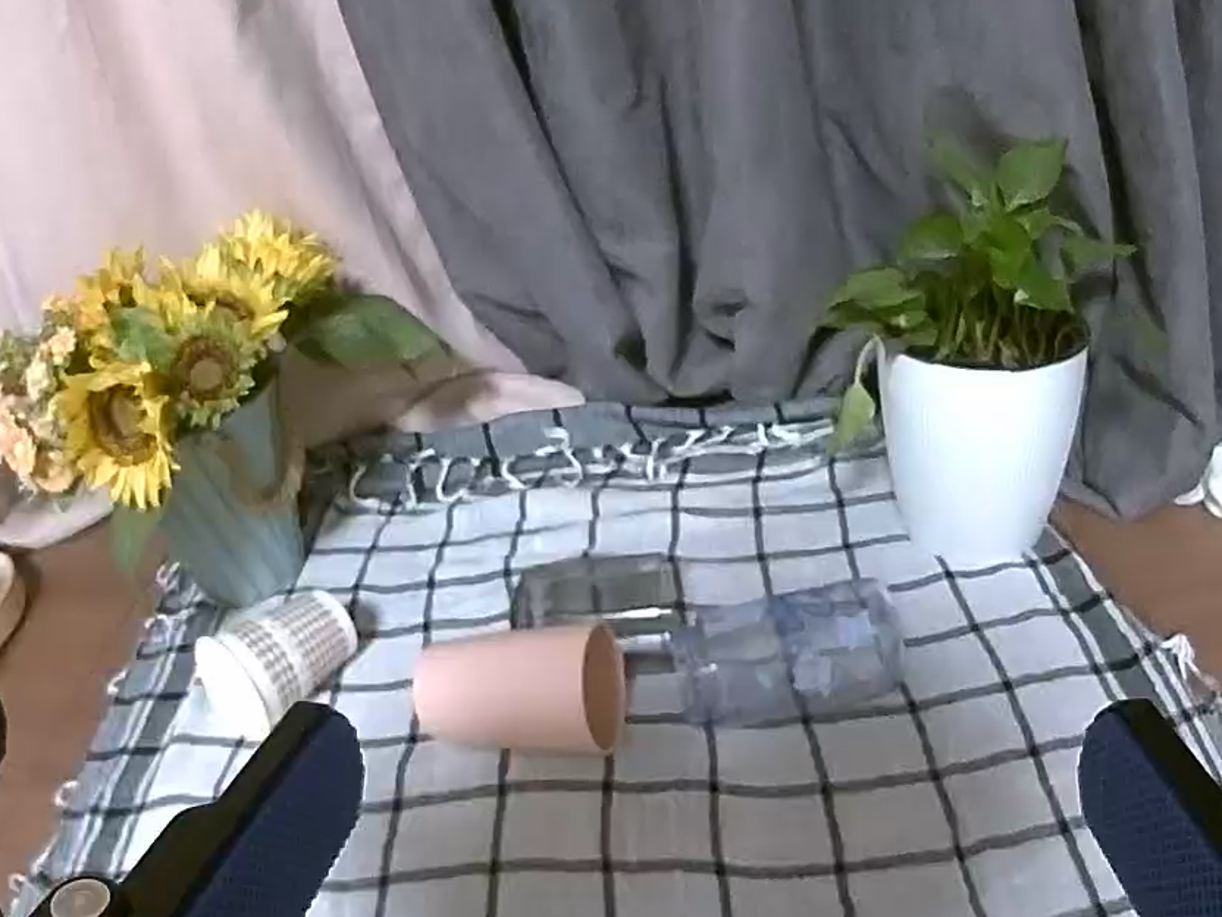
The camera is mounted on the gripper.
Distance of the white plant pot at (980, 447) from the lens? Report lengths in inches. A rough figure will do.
About 21 inches.
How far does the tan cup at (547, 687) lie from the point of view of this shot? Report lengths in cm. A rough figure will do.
Roughly 45 centimeters.
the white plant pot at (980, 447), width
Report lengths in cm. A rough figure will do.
12 centimeters
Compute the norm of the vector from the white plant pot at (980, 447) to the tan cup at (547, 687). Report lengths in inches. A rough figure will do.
roughly 12 inches
